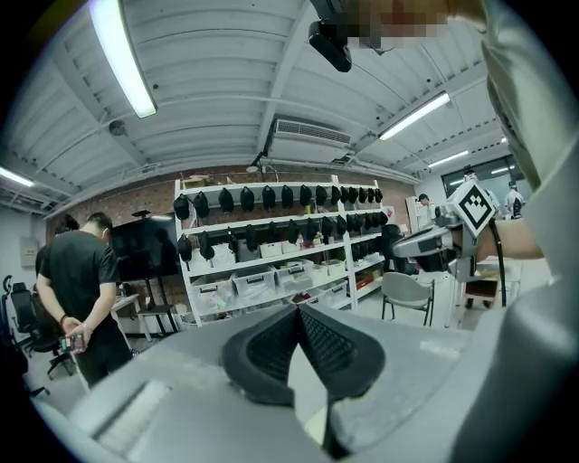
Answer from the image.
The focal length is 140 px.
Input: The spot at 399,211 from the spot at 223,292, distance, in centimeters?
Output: The vector from the spot at 399,211 to the spot at 223,292 has a length of 441.4 cm.
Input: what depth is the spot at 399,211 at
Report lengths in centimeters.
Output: Seen from the camera, the spot at 399,211 lies at a depth of 328.2 cm.
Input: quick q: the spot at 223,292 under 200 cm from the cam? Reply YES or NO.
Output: YES
